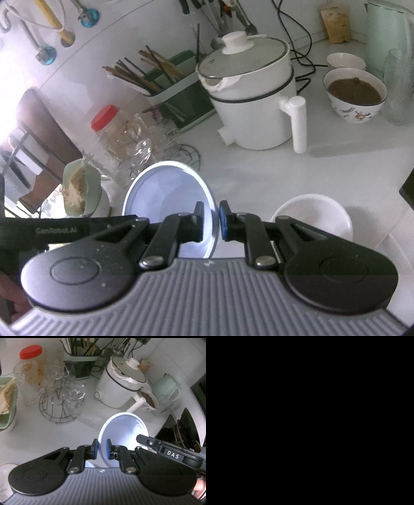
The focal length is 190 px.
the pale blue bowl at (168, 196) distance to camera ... 19 cm
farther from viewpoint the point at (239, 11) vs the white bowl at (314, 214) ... the point at (239, 11)
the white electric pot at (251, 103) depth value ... 29 cm
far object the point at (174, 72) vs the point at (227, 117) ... the point at (174, 72)
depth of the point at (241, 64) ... 26 cm
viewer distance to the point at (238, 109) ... 30 cm
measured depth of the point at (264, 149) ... 37 cm
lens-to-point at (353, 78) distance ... 33 cm
